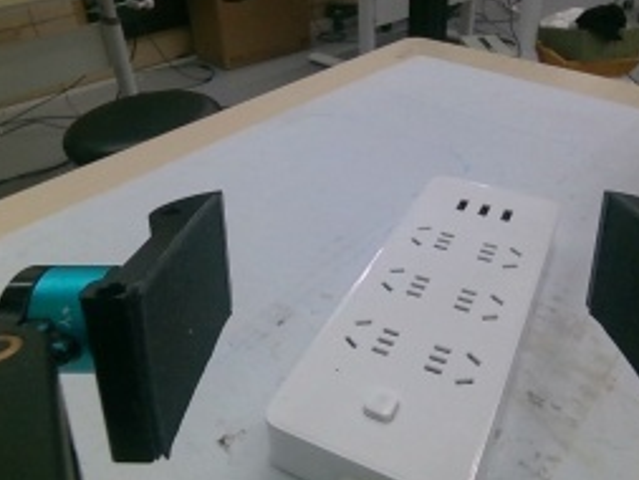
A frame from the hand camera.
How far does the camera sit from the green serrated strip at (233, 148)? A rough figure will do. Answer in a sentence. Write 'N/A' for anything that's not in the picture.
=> N/A
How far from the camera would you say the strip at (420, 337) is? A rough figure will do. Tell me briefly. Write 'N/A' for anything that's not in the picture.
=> Close to 0.25 m.
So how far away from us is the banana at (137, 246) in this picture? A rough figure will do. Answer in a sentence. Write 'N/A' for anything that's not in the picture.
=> N/A
